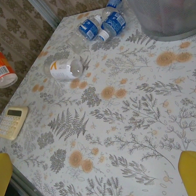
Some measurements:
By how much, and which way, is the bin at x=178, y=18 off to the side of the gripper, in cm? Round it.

20 centimetres to the right, roughly.

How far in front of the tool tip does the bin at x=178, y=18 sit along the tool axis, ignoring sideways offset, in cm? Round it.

Around 35 centimetres forward.

